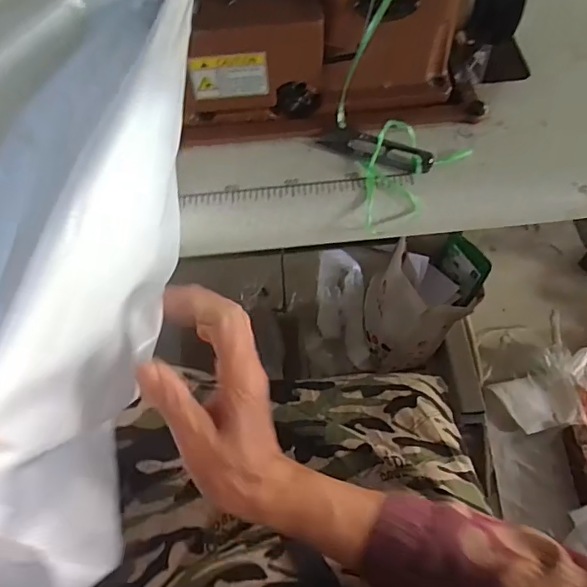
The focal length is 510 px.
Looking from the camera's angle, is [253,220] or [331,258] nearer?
[253,220]

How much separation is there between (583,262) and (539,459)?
0.482m

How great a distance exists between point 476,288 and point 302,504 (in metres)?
0.706

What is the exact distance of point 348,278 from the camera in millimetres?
1164

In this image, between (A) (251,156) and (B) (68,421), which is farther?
(A) (251,156)

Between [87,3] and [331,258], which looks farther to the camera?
[331,258]

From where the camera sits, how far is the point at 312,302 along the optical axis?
45.45 inches

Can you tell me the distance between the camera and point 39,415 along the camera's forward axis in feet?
0.903

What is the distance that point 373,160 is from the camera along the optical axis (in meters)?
0.437

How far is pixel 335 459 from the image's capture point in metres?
0.513

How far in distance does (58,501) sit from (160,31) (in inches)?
12.69

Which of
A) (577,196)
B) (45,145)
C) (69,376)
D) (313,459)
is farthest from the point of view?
(313,459)

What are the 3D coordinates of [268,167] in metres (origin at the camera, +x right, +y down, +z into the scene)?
(-0.022, -0.111, 0.448)

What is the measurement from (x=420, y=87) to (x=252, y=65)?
159mm

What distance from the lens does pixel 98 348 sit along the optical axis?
311mm

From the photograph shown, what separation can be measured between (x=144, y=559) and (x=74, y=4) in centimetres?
47.0

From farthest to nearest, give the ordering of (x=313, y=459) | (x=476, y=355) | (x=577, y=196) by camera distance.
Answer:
(x=476, y=355)
(x=313, y=459)
(x=577, y=196)

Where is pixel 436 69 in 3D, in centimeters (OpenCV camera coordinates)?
(13.1, -20.5, 46.6)

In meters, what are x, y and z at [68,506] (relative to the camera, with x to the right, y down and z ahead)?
(-0.138, 0.130, 0.312)

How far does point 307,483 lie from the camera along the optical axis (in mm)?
321

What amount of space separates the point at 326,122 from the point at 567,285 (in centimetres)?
100.1

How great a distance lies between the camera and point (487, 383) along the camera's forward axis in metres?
1.083

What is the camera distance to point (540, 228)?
1275mm
